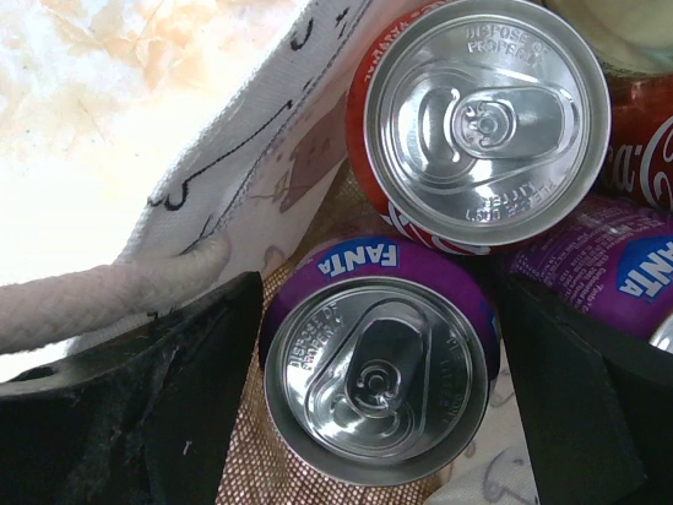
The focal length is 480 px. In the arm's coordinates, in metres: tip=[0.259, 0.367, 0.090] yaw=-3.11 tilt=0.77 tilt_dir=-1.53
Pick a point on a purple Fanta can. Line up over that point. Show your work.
Purple Fanta can: pixel (380, 352)
Going straight down, the gripper lands at: (380, 279)
Offset right in the picture ~ 0.001 m
Offset up in the picture ~ -0.007 m
Picture right, in the arm's axes = (cos(yaw), sin(yaw)) = (cos(-3.11), sin(-3.11)) = (-1.000, -0.032)
Picture up, in the arm's axes = (-sin(yaw), cos(yaw)) = (0.032, -1.000)
Move = offset right * picture right + offset up * picture up = 0.001 * (-1.000, -0.032) + (-0.007) * (0.032, -1.000) = (-0.001, 0.007) m
Goal = tip + move = (0.259, 0.367) + (-0.001, 0.007) = (0.258, 0.374) m
Distance to move = sqrt((-0.001)**2 + 0.007**2) = 0.007 m
Lined up before moving (within 0.02 m)? 0.007 < 0.02, so yes
